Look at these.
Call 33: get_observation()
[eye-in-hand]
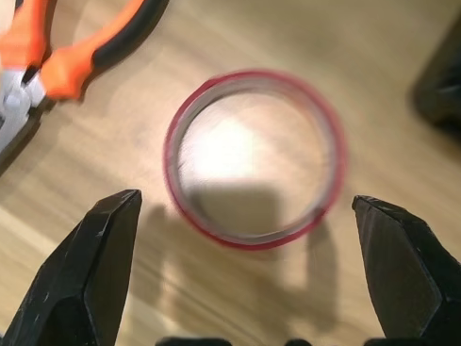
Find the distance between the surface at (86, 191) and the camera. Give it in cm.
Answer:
Somewhere near 18.7 cm.
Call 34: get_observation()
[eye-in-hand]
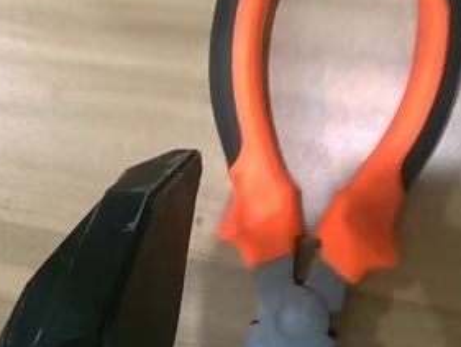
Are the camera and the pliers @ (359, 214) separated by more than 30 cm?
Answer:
no
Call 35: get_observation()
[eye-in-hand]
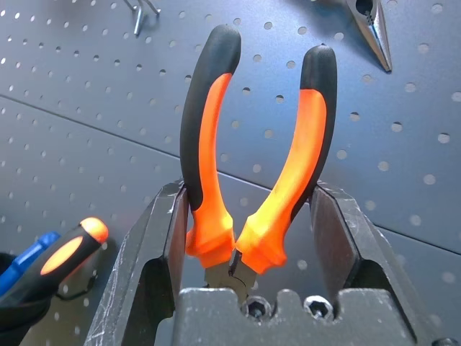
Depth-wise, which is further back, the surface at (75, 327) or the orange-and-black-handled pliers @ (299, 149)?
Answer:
The surface at (75, 327) is further.
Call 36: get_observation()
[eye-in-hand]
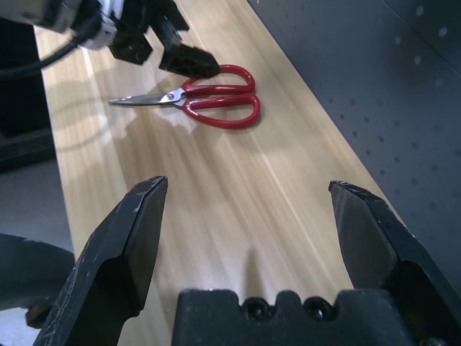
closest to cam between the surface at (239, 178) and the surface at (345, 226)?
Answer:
It looks like the surface at (345, 226) is nearer.
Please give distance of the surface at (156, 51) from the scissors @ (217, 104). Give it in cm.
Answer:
Just about 11.2 cm.
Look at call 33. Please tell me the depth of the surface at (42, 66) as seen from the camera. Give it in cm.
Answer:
That's 18.3 cm.
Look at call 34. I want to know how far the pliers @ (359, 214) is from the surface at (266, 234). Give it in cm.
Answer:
Estimated: 2.4 cm.
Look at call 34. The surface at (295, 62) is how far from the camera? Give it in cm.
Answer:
Roughly 18.0 cm from the viewpoint.
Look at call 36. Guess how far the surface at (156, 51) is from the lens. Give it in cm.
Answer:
It's roughly 35.4 cm from the lens.
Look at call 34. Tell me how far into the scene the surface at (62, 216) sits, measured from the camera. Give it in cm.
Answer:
It's 19.2 cm away.
